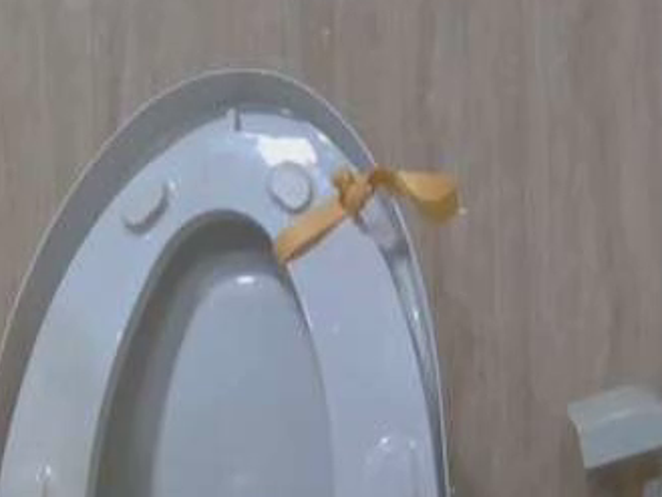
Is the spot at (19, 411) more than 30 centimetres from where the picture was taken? yes
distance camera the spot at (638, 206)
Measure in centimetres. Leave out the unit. 81
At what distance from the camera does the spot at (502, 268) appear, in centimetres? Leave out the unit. 84
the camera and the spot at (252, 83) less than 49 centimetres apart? no
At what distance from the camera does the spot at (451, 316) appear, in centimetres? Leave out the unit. 85
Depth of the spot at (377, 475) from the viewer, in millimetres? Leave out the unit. 491
